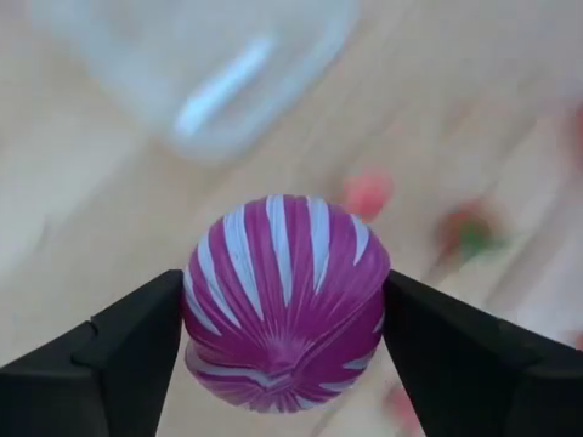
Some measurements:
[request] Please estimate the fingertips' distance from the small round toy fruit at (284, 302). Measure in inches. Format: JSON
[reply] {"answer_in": 0.9}
